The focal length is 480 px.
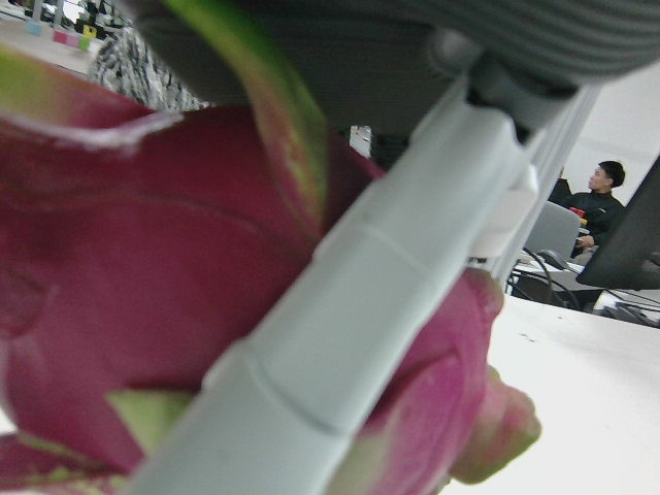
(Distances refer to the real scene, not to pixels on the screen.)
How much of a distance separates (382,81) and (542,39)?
34 mm

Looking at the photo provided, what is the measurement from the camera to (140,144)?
0.083 m

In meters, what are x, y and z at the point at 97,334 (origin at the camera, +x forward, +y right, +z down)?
(0.079, -0.039, 0.015)

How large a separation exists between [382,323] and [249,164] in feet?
0.119

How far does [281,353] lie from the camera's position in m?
0.062

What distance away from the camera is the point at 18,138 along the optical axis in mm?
81

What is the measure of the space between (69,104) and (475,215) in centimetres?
7.6

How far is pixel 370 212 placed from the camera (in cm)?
6.8

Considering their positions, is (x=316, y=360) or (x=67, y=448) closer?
(x=316, y=360)

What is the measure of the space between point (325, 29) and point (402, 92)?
0.067 feet

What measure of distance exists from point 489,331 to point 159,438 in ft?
0.219

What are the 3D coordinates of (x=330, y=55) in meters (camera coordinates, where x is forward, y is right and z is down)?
(0.085, 0.000, -0.034)

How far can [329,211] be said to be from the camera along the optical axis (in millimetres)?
81

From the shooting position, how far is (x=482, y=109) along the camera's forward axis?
7.1cm

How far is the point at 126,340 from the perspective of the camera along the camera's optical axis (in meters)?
0.079

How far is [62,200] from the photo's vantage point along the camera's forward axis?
8.1cm

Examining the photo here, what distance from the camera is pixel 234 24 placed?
7.5 centimetres

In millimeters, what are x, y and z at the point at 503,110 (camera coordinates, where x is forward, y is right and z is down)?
(71, 26, -20)

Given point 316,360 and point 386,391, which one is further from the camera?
point 386,391

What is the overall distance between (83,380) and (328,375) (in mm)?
46
